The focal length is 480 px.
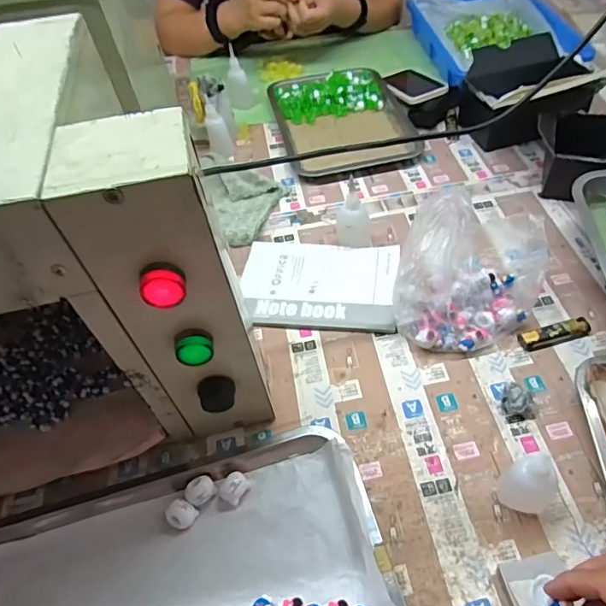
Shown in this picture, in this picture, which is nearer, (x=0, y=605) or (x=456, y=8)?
(x=0, y=605)

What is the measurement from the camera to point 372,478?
42.6 centimetres

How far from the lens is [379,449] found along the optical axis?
445 millimetres

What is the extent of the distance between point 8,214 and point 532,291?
0.477 meters

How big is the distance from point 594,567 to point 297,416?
28.4cm

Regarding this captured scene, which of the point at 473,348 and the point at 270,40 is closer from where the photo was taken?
the point at 473,348

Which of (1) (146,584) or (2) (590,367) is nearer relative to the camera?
(1) (146,584)

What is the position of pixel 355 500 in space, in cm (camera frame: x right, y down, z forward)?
(4.5, 16.7, 38.5)

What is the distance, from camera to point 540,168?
705mm

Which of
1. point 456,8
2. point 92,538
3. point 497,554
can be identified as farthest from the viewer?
point 456,8

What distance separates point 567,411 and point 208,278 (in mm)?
367

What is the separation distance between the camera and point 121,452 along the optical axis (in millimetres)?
456

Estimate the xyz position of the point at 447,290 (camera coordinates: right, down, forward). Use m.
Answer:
(0.162, -0.013, 0.523)

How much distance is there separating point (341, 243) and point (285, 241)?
78 mm

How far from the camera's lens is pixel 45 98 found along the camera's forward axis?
0.361 metres

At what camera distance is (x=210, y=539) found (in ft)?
1.321

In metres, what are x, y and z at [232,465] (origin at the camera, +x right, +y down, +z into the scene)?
(-0.065, 0.154, 0.443)

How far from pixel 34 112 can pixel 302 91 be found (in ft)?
2.009

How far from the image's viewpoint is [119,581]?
39.2cm

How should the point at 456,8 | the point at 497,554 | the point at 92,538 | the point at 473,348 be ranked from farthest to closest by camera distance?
1. the point at 456,8
2. the point at 473,348
3. the point at 92,538
4. the point at 497,554

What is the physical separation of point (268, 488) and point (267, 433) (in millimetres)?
59

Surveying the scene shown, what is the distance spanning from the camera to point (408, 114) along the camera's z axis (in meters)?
0.799

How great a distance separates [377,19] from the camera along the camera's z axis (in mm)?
1008
